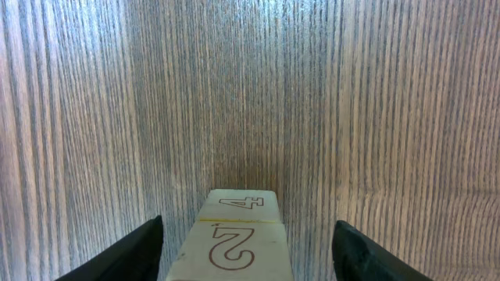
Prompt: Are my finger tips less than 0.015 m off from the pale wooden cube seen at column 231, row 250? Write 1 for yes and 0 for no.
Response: 0

